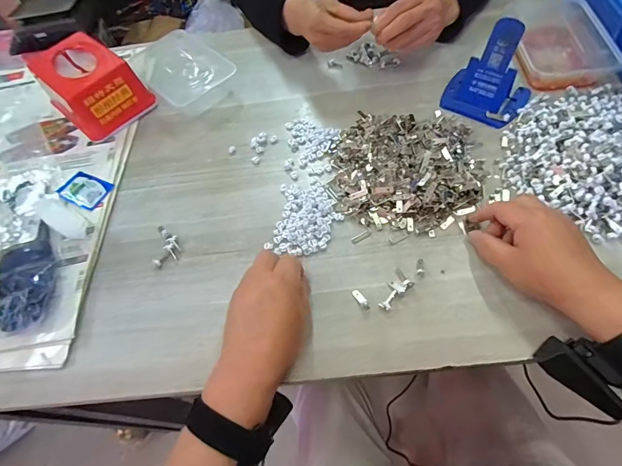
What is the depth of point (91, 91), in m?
0.503
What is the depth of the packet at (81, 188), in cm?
48.1
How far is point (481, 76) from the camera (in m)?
0.422
